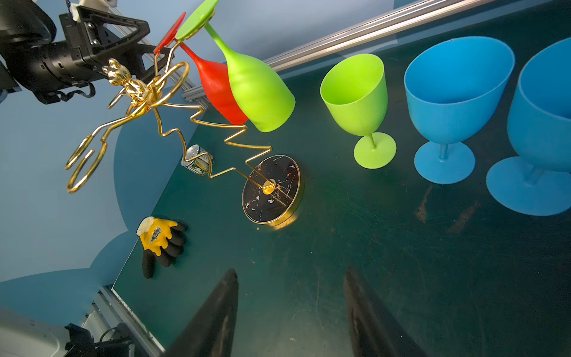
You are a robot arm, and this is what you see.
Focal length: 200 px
Which one's nearer, pixel <202, 215> or pixel <158, 97>?
[1] pixel <158, 97> [2] pixel <202, 215>
[1] pixel <158, 97>
From this vantage point, how far off is pixel <86, 64>?
[1] 51.1 centimetres [2] 88.7 centimetres [3] 153.7 centimetres [4] 29.5 centimetres
[4] 29.5 centimetres
Need depth of pixel <139, 266> from the camera.
[1] 59.6 centimetres [2] 112.3 centimetres
[1] 59.6 centimetres
In terms of distance from the camera, by what margin does pixel <73, 221> exceed pixel <270, 305>?
[1] 25.7 centimetres [2] 15.8 centimetres [3] 41.8 centimetres
[1] 25.7 centimetres
Camera-to-pixel <94, 225> range?
[1] 135.0 centimetres [2] 63.7 centimetres
[2] 63.7 centimetres
What is the Euclidean distance between pixel <158, 97> and pixel <86, 64>?
[1] 15.3 centimetres [2] 9.2 centimetres
[1] 15.3 centimetres
Please compute the straight-line distance between pixel <94, 225> and pixel <73, 221>.
[1] 5.1 centimetres [2] 21.9 centimetres [3] 45.5 centimetres [4] 10.6 centimetres
[1] 5.1 centimetres
